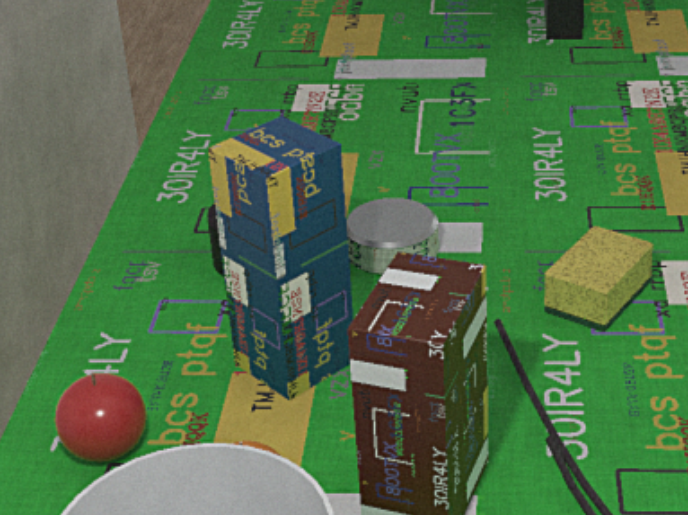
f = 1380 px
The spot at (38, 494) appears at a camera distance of 100.5 cm.
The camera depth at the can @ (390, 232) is 121.1 cm.
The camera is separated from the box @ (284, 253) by 101.0 cm.
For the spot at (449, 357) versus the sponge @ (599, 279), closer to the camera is the spot at (449, 357).
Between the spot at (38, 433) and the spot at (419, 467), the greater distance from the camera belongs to the spot at (38, 433).
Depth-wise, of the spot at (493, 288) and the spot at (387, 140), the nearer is the spot at (493, 288).
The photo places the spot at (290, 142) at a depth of 101.2 cm.
